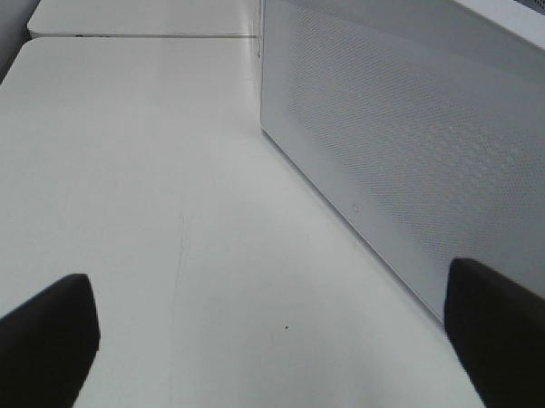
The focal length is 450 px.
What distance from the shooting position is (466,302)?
111mm

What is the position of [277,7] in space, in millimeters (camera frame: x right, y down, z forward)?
(5, -183, 413)

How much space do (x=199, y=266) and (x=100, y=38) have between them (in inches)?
17.23

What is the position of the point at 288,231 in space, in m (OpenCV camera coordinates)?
(0.016, 0.028, 0.451)

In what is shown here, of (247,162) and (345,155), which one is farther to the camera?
(247,162)

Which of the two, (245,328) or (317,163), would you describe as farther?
(317,163)

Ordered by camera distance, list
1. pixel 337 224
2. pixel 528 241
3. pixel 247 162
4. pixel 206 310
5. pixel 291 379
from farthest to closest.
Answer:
pixel 247 162, pixel 337 224, pixel 206 310, pixel 291 379, pixel 528 241

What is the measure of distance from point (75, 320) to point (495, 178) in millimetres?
261

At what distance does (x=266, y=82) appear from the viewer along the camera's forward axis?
48.8cm

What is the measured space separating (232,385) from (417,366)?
14.9 centimetres

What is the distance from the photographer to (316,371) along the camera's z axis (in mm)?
363

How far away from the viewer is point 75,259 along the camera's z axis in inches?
16.55

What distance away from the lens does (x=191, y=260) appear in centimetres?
42.5

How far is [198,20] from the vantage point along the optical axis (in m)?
0.715

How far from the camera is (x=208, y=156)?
516mm

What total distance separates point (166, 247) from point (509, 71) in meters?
0.320

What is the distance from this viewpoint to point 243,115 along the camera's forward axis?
566 mm

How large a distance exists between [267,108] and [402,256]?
0.222 metres

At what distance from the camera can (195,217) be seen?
45.8cm

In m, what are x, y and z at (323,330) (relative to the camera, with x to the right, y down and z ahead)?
(0.043, 0.107, 0.385)

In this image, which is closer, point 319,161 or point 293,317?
point 293,317

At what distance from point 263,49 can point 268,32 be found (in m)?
0.026

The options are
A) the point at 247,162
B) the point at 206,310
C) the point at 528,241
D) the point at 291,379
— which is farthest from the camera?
the point at 247,162
